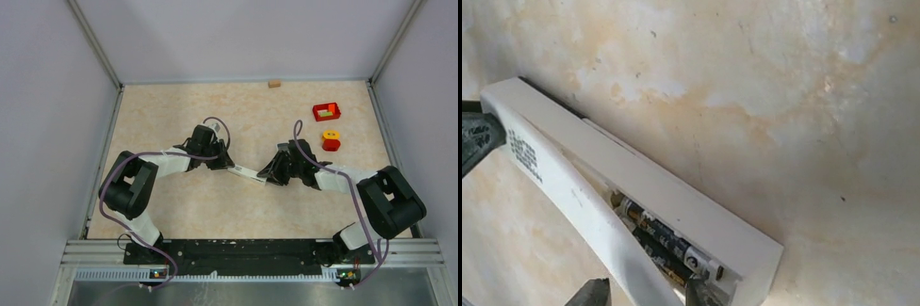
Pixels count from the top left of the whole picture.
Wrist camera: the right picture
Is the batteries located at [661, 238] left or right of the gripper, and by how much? 0.5 cm to the right.
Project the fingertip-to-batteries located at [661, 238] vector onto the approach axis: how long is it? Close to 1.3 cm.
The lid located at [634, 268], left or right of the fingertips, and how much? Estimate: 0.4 cm to the left.
